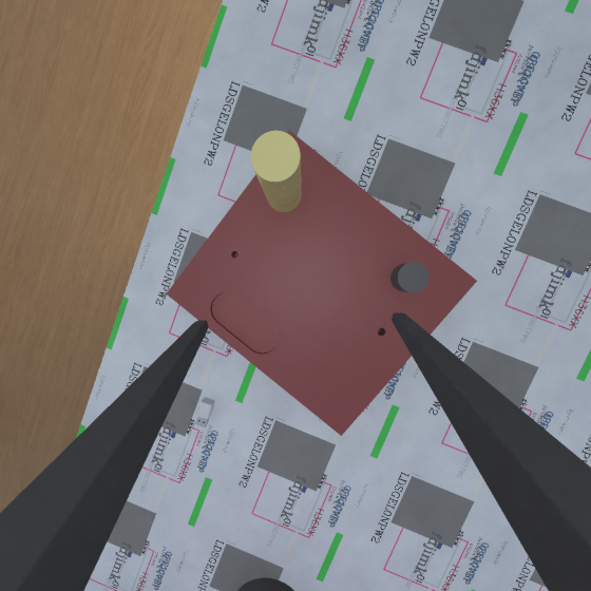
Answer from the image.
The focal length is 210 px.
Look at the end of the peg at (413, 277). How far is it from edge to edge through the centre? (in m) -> ~0.025 metres.
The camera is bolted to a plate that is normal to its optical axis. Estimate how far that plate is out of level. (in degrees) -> ~4°.
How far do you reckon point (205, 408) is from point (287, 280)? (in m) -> ~0.172 metres.
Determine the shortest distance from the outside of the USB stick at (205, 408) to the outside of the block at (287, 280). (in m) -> ~0.078 metres.
